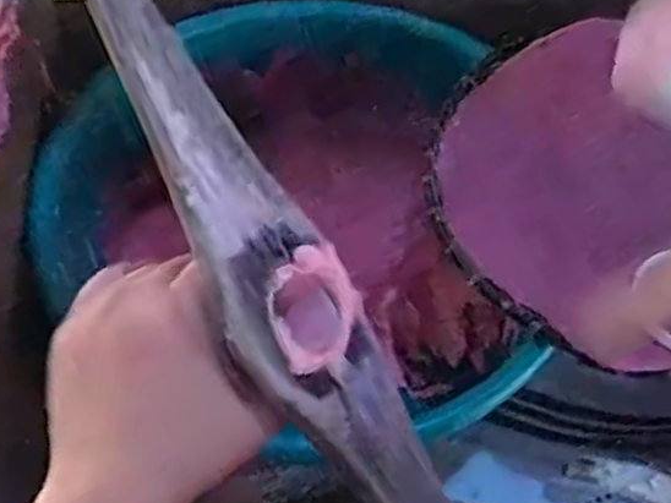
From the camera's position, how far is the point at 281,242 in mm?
294

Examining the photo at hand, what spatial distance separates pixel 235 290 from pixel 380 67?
1.721 feet

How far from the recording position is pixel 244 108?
0.781 metres

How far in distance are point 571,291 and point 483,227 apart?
0.289ft

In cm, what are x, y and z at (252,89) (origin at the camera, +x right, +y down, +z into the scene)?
(-7.6, -15.2, 78.3)

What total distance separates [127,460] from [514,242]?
414mm

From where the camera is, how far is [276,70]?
77.8 centimetres

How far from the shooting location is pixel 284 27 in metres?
0.772

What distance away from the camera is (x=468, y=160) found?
65.5 centimetres

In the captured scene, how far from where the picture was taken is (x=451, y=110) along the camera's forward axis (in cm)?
67.8

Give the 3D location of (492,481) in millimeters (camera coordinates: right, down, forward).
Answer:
(131, 190, 668)

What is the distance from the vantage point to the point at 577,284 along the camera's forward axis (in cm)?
60.7

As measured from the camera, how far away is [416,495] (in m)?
0.318

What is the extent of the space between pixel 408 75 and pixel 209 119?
19.37 inches

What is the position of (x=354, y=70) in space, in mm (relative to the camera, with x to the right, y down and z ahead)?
(19, -168, 766)

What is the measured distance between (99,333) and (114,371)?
0.047ft

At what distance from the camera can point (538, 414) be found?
69.6cm
